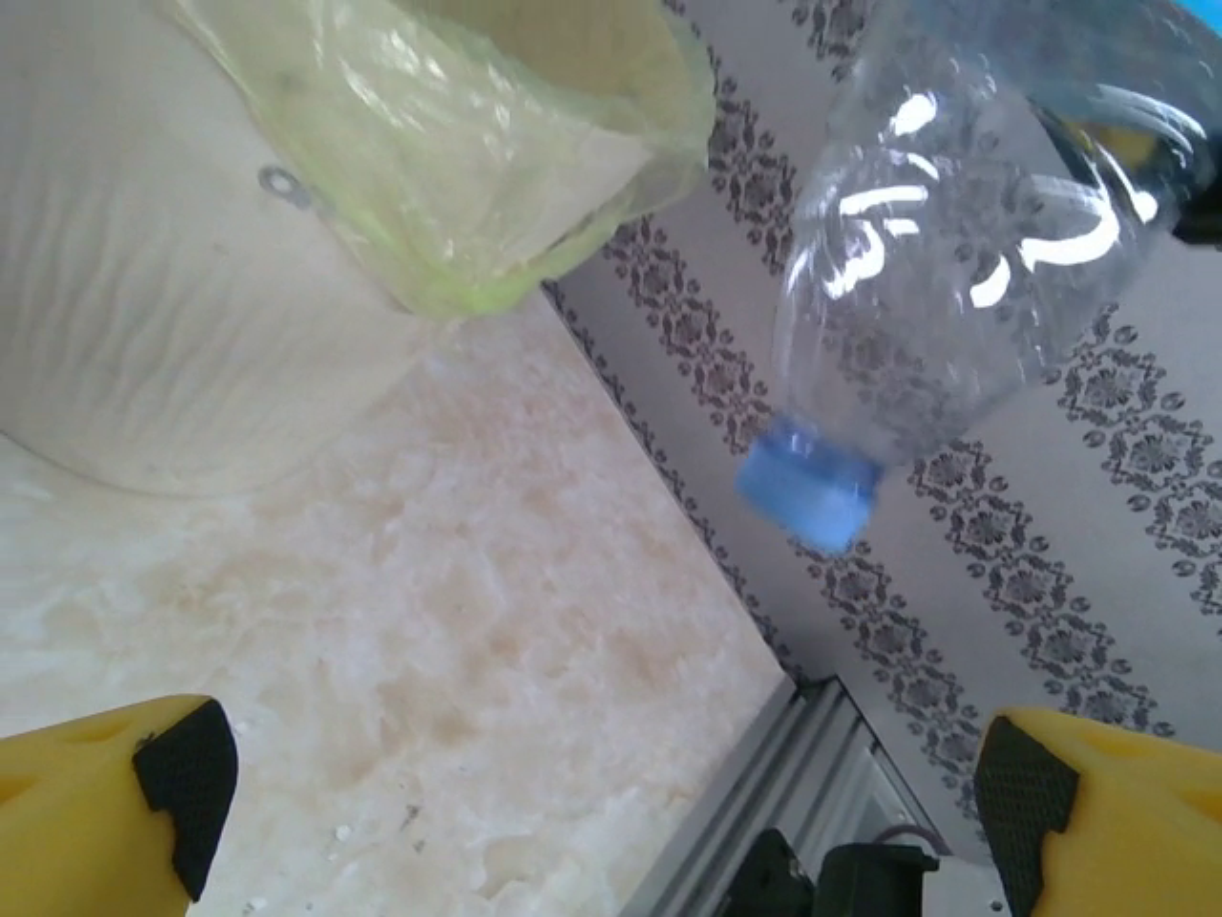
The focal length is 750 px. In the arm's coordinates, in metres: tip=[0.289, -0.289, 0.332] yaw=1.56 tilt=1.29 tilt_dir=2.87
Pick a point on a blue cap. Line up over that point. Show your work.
Blue cap: at (812, 486)
Where the gripper would land: below the picture
Gap right in the picture: about 0.058 m
Gap up in the picture: about 0.074 m
Picture right, in the arm's axes = (cos(yaw), sin(yaw)) = (cos(1.56), sin(1.56)) = (0.011, 1.000)
Picture up, in the arm's axes = (-sin(yaw), cos(yaw)) = (-1.000, 0.011)
Move = gap right * picture right + gap up * picture up = 0.058 * (0.011, 1.000) + 0.074 * (-1.000, 0.011) = (-0.073, 0.059) m
Goal = tip + move = (0.289, -0.289) + (-0.073, 0.059) = (0.216, -0.230) m
Length of the move = sqrt((-0.073)^2 + 0.059^2) = 0.094 m
Lined up to begin with (within 0.02 m)? 0.094 >= 0.02, so no
